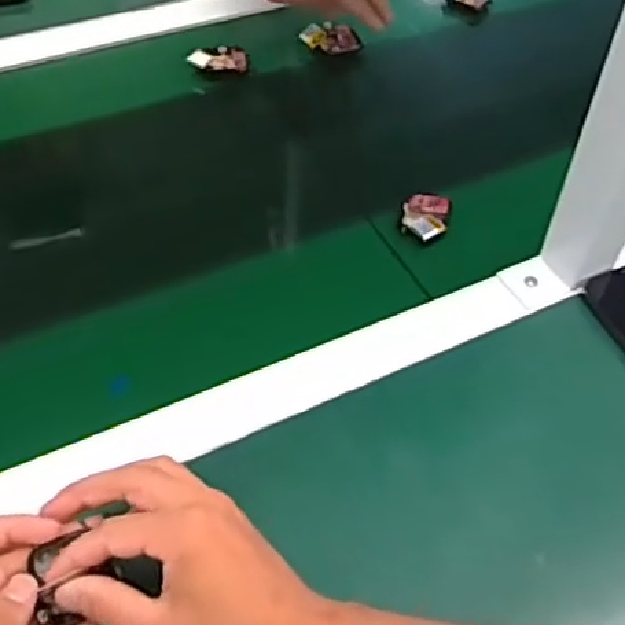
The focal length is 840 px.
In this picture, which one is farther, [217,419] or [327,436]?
[217,419]

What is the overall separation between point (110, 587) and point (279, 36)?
1.889 feet

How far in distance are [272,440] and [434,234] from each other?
198 millimetres

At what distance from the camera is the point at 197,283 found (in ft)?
2.066

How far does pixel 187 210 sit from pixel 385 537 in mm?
810

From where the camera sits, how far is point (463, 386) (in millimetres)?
540

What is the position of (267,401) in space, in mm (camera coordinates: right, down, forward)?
(-31, 61, 582)

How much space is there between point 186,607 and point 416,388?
212 mm

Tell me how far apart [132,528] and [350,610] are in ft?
0.364

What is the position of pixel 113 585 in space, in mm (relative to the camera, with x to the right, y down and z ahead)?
(-93, 127, 403)

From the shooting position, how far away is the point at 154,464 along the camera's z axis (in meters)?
0.438

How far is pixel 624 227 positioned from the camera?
552 millimetres

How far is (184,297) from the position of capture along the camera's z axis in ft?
2.061

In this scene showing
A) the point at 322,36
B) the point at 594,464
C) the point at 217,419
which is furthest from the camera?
the point at 322,36

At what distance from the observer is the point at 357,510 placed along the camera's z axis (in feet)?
1.651

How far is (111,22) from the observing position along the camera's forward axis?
0.804 m

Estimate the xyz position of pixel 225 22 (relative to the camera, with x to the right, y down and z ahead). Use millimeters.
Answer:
(-85, -285, 815)

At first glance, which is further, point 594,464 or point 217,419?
point 217,419

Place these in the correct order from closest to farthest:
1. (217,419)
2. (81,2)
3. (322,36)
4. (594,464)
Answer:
(594,464) → (217,419) → (322,36) → (81,2)

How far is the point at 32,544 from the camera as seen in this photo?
16.26 inches

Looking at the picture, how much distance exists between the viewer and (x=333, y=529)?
50.1 cm

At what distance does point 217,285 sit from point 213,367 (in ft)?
0.205
